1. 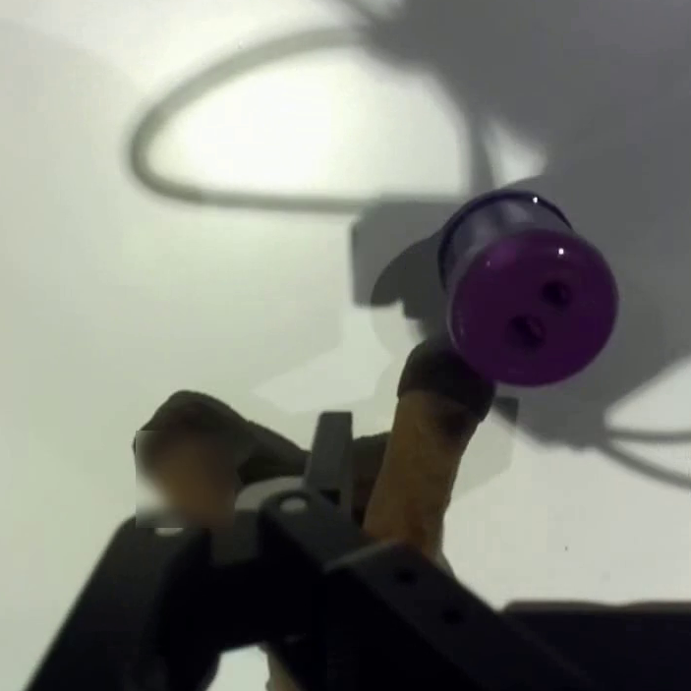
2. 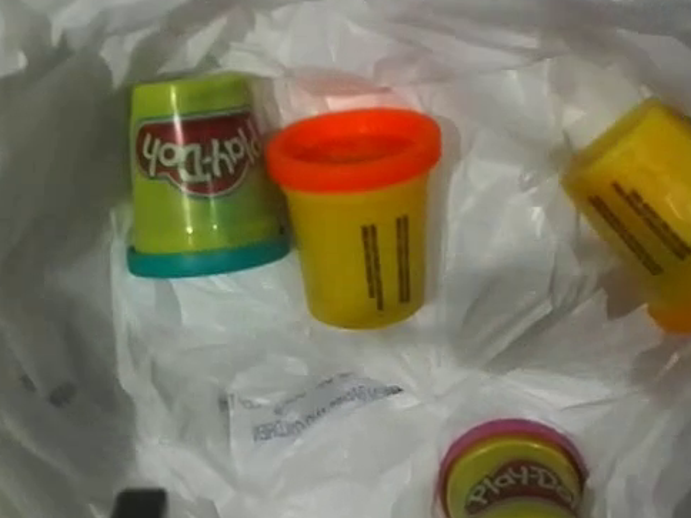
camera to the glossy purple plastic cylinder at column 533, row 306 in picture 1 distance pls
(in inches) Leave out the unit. 7.2
